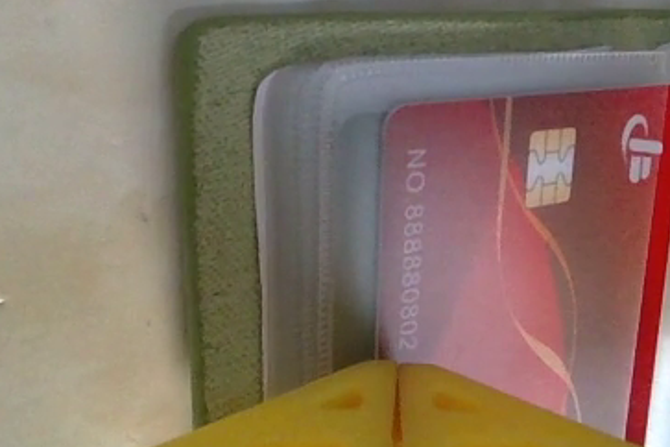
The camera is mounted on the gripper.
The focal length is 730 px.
Which direction, left or right, aligns the end effector with the gold chip near (550, 169)? Reply in plain English.

I'm going with right.

What three-part shift, in the hand's frame, reaches the white logo near (643, 146)? Reply in plain English.

Shift 3.7 cm to the right, 2.1 cm up and 3.0 cm forward.

how far ahead along the gripper direction is the gold chip near (550, 169)
Reply in plain English.

Around 1.8 cm to go.

camera view, up or down, to get the fingers pointed at the gold chip near (550, 169)
Reply in plain English.

Up, toward the gold chip near (550, 169).

